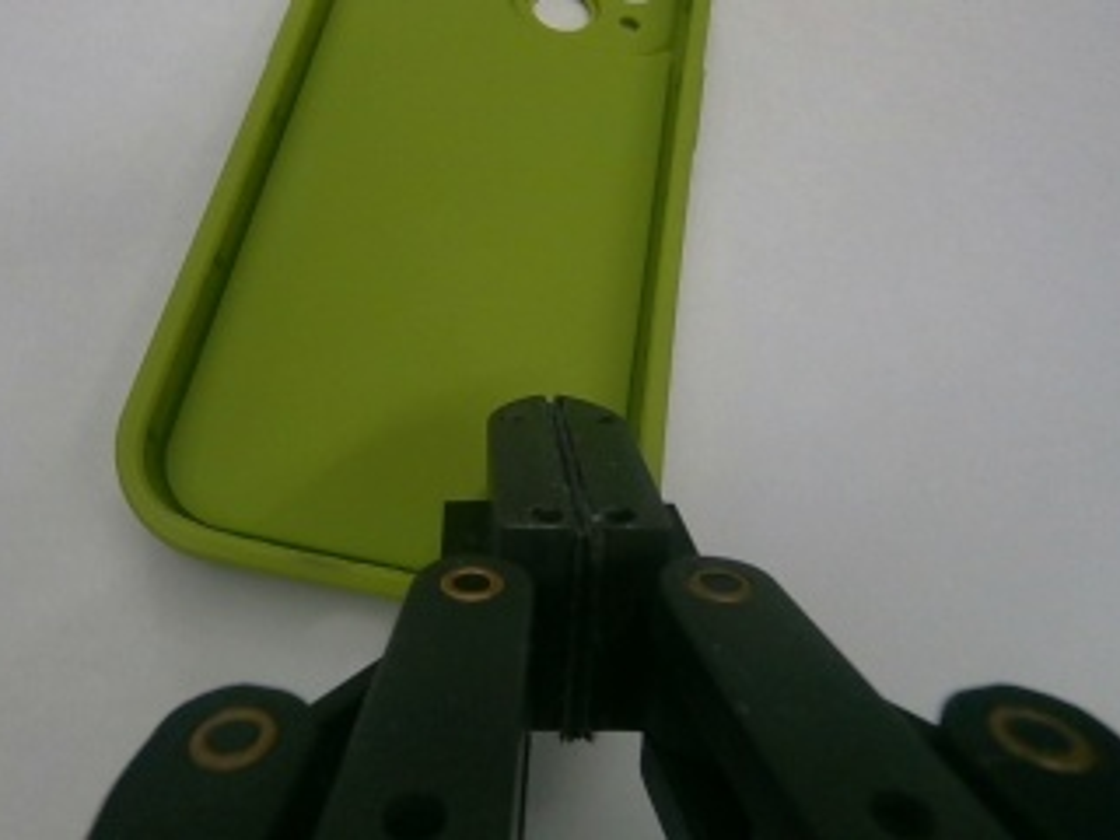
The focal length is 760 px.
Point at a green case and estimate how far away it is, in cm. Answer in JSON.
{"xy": [428, 274], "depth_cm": 12.9}
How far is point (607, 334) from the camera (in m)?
0.129
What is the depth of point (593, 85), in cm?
14.8
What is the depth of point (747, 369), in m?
0.130
